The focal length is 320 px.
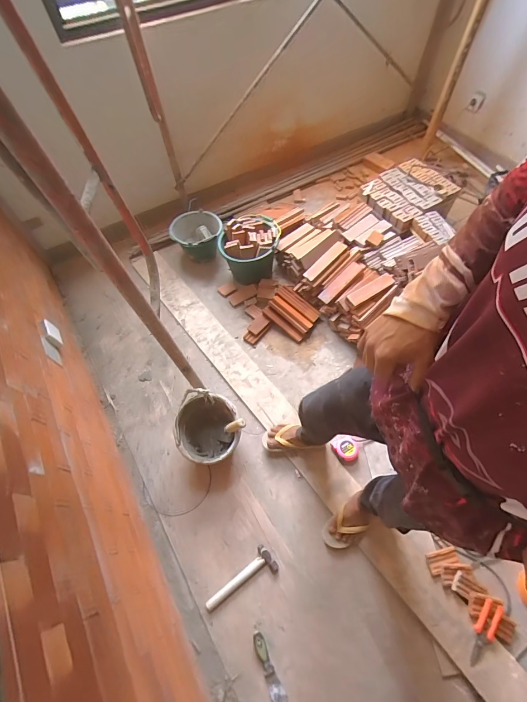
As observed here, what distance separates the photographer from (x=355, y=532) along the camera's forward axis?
43.98 inches

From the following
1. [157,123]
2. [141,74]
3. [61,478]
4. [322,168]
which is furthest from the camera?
[322,168]

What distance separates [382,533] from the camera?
3.625 ft

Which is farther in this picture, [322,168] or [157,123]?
[322,168]

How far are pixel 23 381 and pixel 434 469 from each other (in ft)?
3.189

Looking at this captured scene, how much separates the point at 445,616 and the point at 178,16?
2307 millimetres

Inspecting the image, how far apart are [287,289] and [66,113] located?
112.9cm

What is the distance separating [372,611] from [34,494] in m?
1.062

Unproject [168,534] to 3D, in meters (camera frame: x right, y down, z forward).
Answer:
(-0.345, 0.670, 1.179)

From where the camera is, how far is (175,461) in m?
1.258

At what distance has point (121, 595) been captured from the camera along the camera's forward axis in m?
0.781

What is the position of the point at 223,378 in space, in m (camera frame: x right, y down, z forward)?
(-0.183, 0.123, 1.466)

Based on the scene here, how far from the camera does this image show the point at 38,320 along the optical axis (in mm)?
1195

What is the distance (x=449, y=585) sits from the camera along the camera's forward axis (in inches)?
40.81

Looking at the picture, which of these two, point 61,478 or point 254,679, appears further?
point 254,679

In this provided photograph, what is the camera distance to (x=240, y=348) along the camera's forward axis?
1.522 metres

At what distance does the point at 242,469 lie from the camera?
4.106 ft

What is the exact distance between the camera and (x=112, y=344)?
5.117 ft

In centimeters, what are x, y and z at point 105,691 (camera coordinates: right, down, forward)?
(-28.8, 61.9, 58.9)

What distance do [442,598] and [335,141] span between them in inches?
108.19

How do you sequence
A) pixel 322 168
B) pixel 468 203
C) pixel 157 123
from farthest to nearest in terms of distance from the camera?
pixel 322 168, pixel 468 203, pixel 157 123

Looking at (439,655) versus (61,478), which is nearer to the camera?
(61,478)

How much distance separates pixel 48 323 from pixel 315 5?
1.851 m
